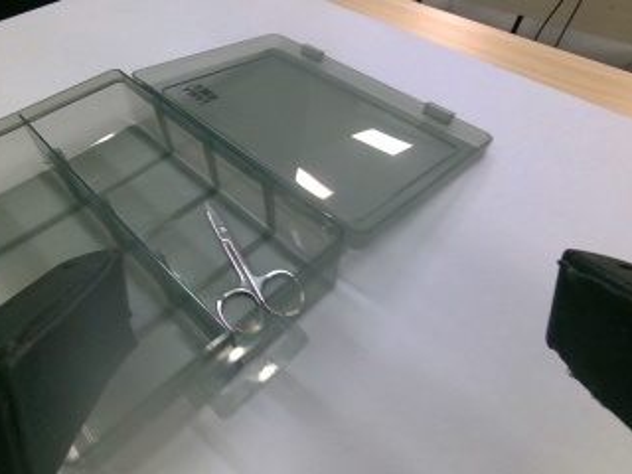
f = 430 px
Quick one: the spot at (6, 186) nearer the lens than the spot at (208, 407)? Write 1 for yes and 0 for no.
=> 0
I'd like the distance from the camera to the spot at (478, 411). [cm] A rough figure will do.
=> 18
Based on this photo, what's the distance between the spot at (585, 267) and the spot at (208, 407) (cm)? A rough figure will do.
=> 15
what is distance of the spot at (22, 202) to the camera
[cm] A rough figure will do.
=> 25
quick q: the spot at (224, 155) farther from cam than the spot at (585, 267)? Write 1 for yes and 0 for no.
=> 1
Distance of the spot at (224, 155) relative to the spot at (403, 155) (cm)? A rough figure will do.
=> 11
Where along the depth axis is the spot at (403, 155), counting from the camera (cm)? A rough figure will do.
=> 27
